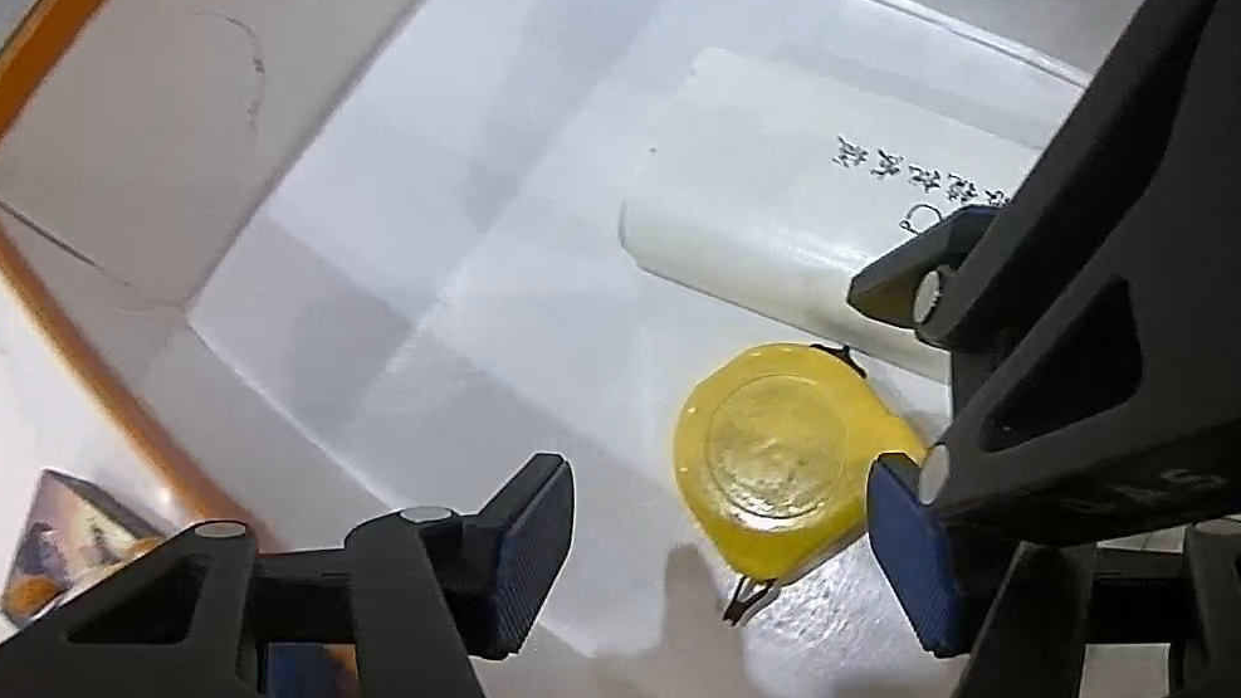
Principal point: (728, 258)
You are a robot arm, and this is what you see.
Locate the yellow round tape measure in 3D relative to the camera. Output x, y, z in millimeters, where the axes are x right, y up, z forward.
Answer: 14, -47, 204
